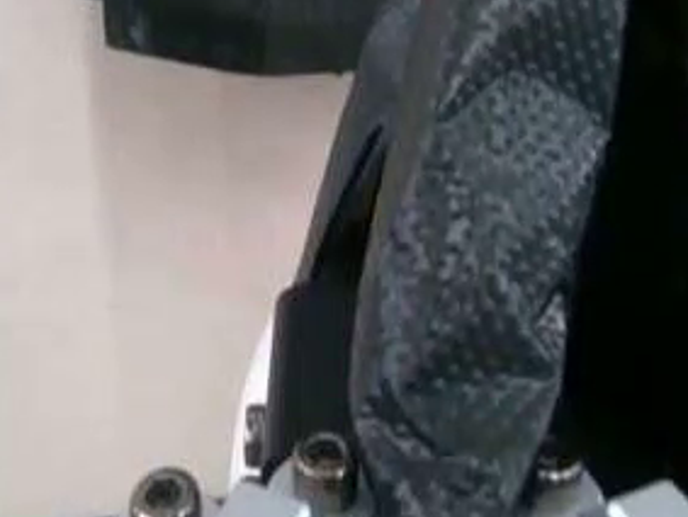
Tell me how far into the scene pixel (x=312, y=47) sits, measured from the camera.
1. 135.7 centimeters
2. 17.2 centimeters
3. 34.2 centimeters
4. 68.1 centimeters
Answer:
3.
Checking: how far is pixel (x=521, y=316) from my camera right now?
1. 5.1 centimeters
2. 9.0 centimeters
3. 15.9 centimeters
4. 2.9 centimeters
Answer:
2.
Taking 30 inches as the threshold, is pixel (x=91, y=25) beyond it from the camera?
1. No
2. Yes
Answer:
1.
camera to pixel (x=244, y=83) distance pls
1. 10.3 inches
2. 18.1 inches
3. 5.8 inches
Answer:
2.
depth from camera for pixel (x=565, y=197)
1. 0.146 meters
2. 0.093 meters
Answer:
2.
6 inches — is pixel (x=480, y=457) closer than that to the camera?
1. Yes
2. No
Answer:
1.
